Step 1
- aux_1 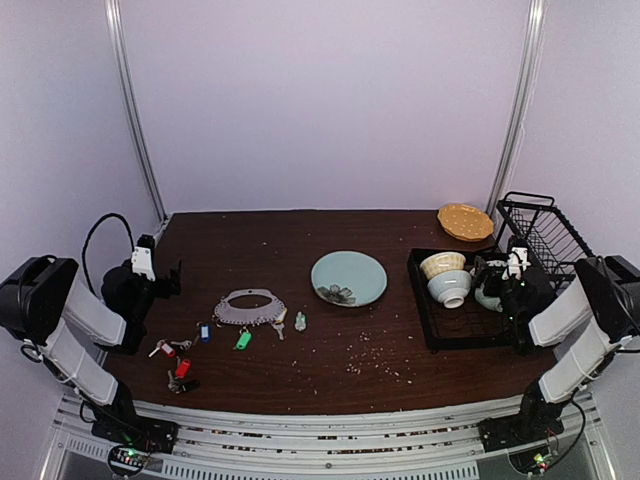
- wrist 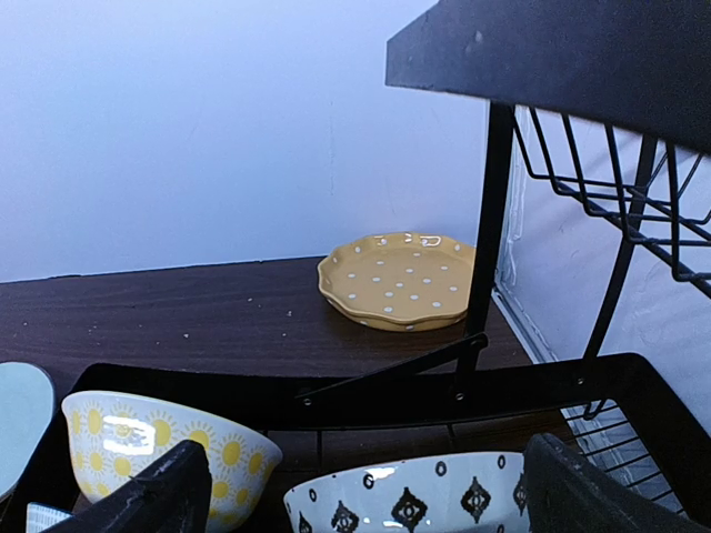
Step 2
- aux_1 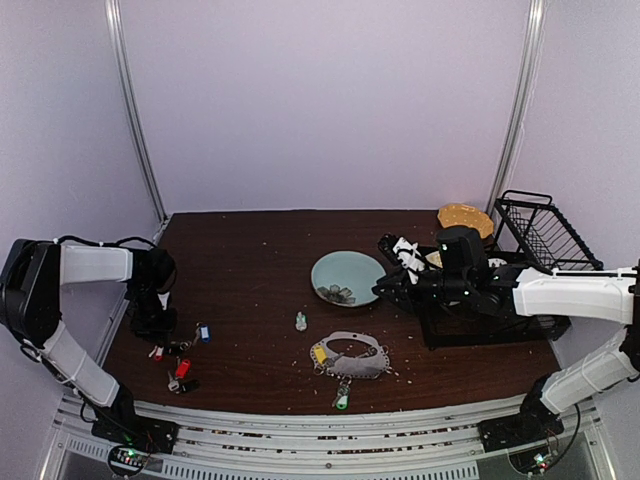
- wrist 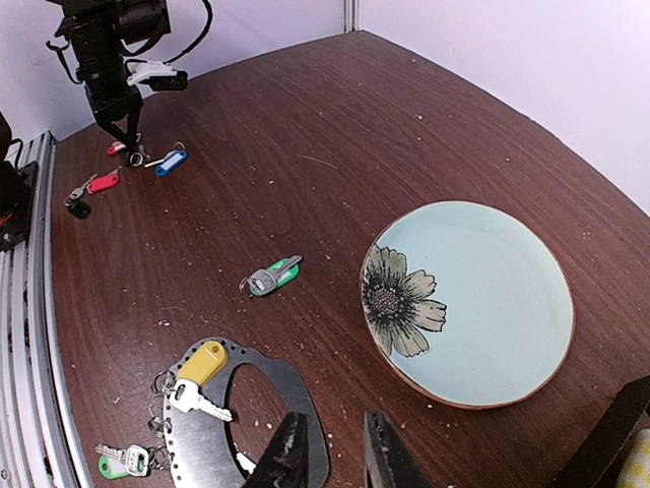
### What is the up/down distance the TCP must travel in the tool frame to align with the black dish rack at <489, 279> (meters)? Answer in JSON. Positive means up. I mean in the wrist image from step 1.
{"up_m": 0.006}

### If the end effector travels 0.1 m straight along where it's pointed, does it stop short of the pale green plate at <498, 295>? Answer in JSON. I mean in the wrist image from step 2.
{"answer": true}

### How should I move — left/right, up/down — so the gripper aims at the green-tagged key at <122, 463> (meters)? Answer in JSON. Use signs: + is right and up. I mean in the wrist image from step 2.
{"right_m": -0.165, "up_m": -0.153}

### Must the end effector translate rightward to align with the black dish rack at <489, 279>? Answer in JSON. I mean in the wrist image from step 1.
{"answer": true}

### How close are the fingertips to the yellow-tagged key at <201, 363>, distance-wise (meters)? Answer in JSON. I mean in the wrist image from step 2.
{"answer_m": 0.195}

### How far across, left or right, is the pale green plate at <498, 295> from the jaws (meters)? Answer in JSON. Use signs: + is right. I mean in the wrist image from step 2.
{"right_m": 0.148}

